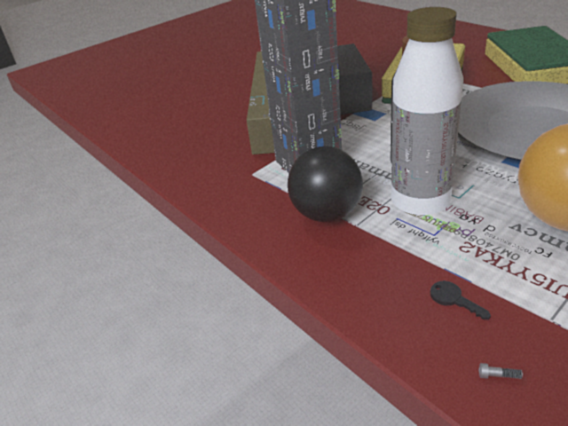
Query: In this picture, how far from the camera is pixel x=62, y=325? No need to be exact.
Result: 1.36 m
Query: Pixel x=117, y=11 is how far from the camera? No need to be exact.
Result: 3.73 m
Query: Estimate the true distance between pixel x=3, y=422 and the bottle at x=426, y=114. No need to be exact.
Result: 1.18 m
